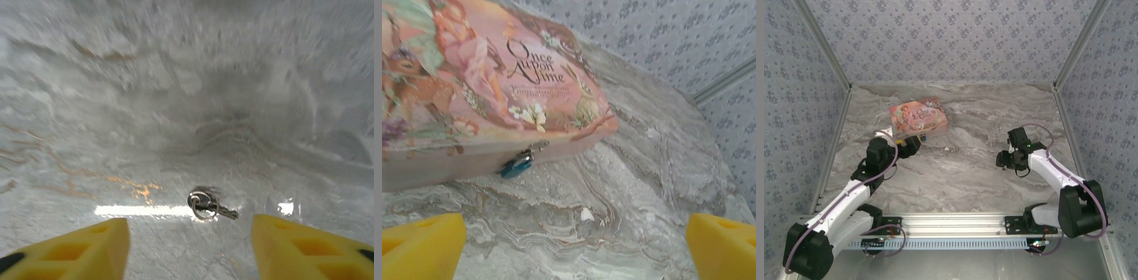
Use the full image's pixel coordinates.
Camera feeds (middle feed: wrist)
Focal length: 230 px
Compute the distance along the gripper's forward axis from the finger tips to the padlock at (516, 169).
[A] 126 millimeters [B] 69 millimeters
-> [A]
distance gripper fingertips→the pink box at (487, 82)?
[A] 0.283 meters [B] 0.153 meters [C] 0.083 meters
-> [B]
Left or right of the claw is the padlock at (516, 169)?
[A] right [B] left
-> [B]
